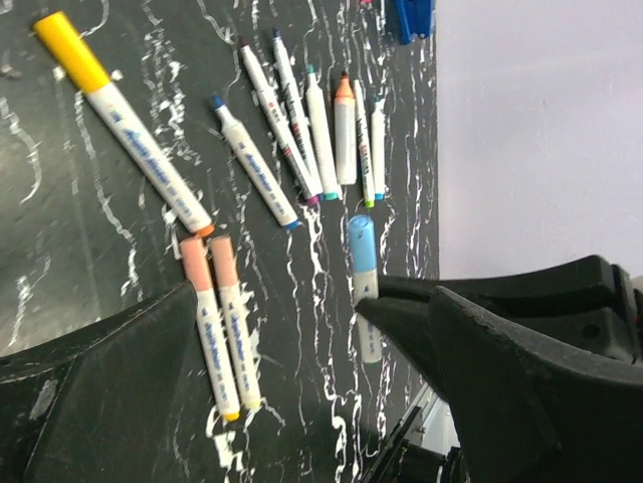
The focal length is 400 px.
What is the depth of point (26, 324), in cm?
16.1
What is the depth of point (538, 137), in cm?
60.9
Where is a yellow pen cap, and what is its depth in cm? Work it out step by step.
Pixel: (56, 32)
Opposite edges: (59, 62), (85, 43)
Span in pixels = √((85 − 59)² + (62 − 43)²) = 32 px
Physical span ≈ 1.3 cm
Depth = focal length × physical span ÷ span in pixels = 400 × 1.3 ÷ 32 = 16.2 cm
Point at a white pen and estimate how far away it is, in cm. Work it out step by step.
Pixel: (266, 96)
Opposite edges: (241, 38), (314, 204)
Span in pixels = √((314 − 241)² + (204 − 38)²) = 181 px
Physical span ≈ 13.2 cm
Depth = focal length × physical span ÷ span in pixels = 400 × 13.2 ÷ 181 = 29.2 cm
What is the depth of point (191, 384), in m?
0.236
